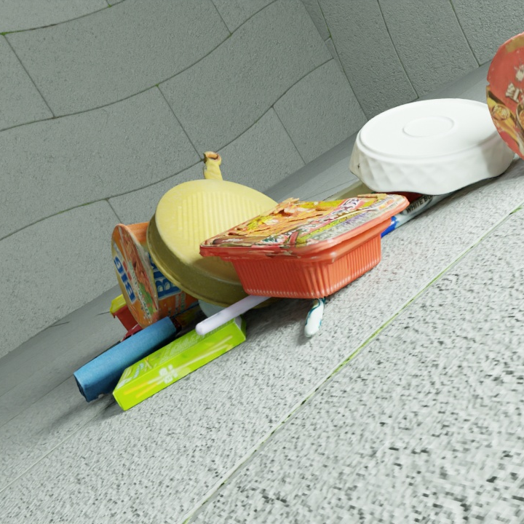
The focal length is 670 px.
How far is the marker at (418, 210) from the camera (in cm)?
81.9
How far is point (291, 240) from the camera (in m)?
0.663
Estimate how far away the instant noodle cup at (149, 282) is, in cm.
90.9
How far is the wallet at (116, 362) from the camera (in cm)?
83.3
